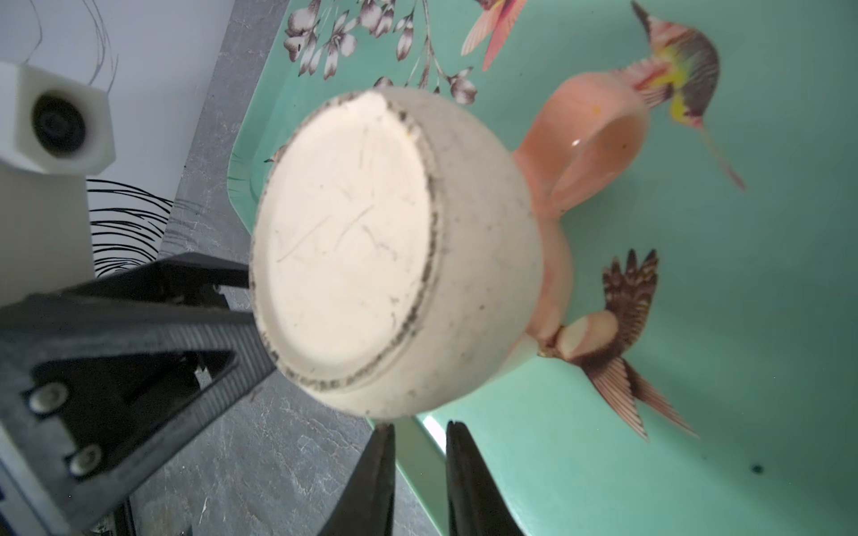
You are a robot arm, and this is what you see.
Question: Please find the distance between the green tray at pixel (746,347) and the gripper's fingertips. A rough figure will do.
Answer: ~4 inches

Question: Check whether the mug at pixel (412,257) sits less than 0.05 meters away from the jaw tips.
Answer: no

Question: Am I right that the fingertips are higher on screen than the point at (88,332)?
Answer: no

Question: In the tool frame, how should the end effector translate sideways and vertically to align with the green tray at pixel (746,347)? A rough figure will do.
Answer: 4 inches to the right / 1 inch up

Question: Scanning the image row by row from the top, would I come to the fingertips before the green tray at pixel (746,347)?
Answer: no

